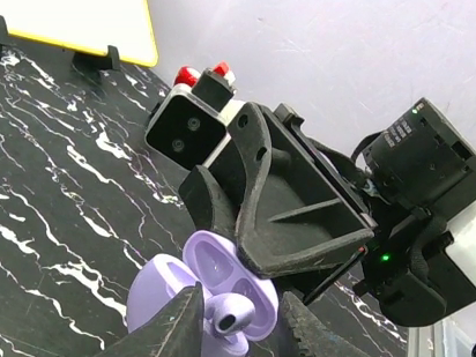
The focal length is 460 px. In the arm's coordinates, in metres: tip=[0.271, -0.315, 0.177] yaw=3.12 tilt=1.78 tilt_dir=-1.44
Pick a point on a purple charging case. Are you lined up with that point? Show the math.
Purple charging case: pixel (209, 262)
Where the gripper would land if lowered vertically: (236, 304)
Gap right in the picture ≈ -0.009 m
Gap up in the picture ≈ 0.021 m
Picture right, in the arm's axes = (cos(yaw), sin(yaw)) = (cos(3.12), sin(3.12)) = (-1.000, 0.022)
Picture up, in the arm's axes = (-sin(yaw), cos(yaw)) = (-0.022, -1.000)
Move = gap right × picture right + gap up × picture up = -0.009 × (-1.000, 0.022) + 0.021 × (-0.022, -1.000) = (0.009, -0.021) m
Target = tip + move = (0.271, -0.315) + (0.009, -0.021) = (0.280, -0.336) m
Length of the move = √(0.009² + (-0.021)²) = 0.023 m
Lined up (within 0.02 m)? 0.023 ≥ 0.02, so no
